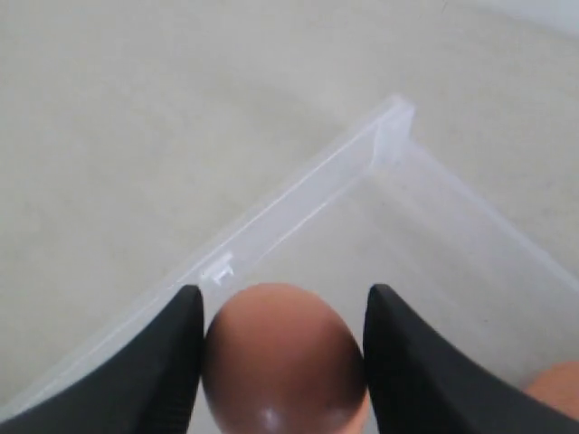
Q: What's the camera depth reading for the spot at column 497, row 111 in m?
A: The depth is 0.391 m.
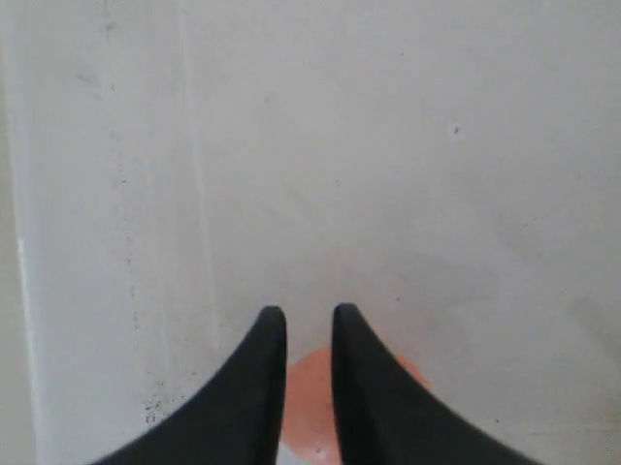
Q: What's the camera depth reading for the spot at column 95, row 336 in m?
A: The depth is 0.224 m.
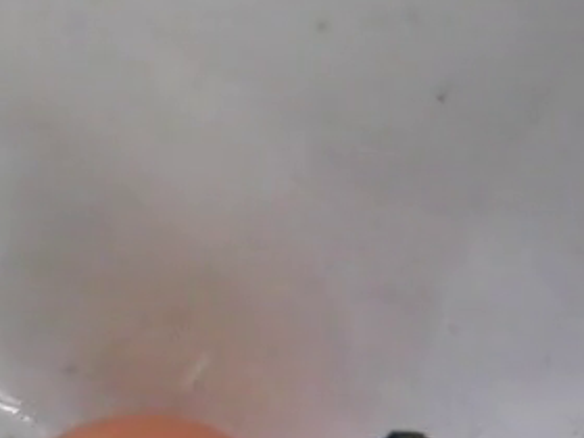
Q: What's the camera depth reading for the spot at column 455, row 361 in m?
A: The depth is 0.130 m.
